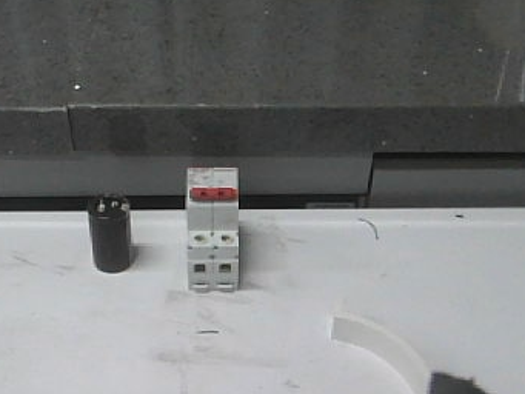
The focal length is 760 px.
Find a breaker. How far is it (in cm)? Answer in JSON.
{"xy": [213, 185], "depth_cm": 50.9}
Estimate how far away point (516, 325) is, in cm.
50.3
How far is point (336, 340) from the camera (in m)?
0.50
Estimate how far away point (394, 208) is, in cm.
61.2
